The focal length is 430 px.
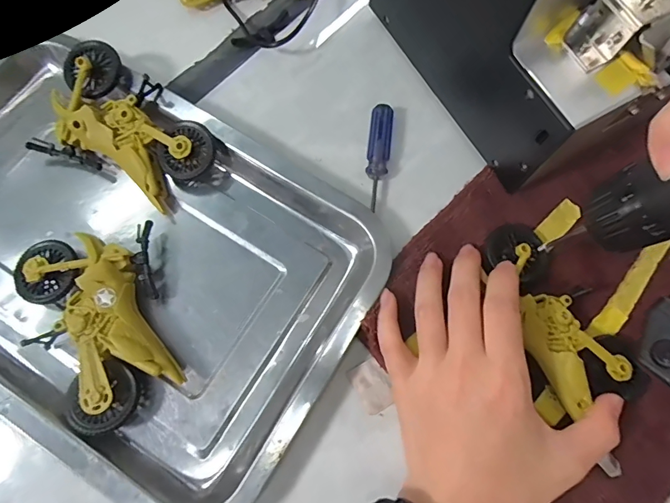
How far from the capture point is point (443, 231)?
0.273 m

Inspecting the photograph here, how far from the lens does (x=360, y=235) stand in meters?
0.270

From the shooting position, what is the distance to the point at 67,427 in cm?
22.8

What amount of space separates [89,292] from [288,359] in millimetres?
121

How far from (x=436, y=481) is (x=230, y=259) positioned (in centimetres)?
17.1

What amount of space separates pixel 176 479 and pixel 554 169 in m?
0.291

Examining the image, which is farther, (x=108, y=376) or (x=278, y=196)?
(x=278, y=196)

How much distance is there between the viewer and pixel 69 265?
0.250 m

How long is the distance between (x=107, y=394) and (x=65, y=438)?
0.096ft

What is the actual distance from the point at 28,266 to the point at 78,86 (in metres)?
0.117

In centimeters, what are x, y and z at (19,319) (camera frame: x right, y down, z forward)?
(-19.3, 4.1, 26.2)

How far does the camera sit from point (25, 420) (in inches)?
8.95

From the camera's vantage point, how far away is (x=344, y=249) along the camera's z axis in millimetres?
274

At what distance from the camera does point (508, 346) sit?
215 mm

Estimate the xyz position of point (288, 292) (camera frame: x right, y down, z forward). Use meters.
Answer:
(-0.029, 0.026, 0.269)

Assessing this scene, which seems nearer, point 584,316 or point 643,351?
point 643,351

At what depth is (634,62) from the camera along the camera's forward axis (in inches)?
8.78

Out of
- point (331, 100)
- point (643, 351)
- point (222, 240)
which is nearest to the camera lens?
point (643, 351)

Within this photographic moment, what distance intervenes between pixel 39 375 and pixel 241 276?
4.97 inches

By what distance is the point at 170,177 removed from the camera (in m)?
0.276

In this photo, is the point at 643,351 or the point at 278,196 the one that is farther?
the point at 278,196

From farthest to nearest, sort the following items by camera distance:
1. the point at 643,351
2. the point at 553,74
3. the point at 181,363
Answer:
the point at 181,363
the point at 553,74
the point at 643,351

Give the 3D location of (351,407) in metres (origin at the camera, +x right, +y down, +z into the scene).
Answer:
(0.010, 0.092, 0.253)
